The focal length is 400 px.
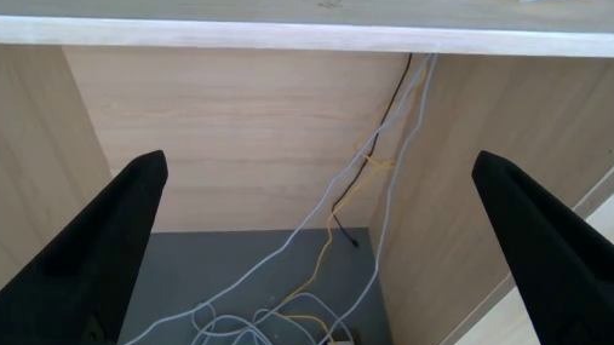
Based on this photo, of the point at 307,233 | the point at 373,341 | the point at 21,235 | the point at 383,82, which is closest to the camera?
the point at 21,235

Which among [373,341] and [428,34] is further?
[373,341]

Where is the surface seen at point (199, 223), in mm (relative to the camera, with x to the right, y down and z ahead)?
(-364, 175, 1335)

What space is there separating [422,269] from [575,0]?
75.4cm

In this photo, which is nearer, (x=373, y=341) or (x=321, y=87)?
(x=321, y=87)

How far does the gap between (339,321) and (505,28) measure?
41.82 inches

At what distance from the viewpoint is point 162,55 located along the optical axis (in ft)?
2.88

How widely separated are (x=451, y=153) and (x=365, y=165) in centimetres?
36.3

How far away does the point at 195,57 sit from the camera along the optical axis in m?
0.89

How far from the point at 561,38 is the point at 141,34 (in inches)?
12.96

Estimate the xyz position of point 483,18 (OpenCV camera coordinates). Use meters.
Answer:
(0.143, -0.124, 0.330)

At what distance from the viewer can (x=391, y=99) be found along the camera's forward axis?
1.03m

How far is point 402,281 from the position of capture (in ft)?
3.70

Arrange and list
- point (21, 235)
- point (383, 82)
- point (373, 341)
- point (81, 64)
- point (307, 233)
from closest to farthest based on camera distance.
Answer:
point (21, 235) < point (81, 64) < point (383, 82) < point (373, 341) < point (307, 233)

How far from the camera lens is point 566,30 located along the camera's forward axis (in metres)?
0.33

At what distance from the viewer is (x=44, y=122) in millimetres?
777

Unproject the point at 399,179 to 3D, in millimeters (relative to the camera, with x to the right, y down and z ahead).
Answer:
(259, 24, 1134)

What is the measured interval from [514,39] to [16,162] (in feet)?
2.55

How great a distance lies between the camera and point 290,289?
1.27m

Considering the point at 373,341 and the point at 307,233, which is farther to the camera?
the point at 307,233

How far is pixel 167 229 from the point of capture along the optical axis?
53.05 inches

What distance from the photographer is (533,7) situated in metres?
0.35

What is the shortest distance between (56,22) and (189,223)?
3.625ft
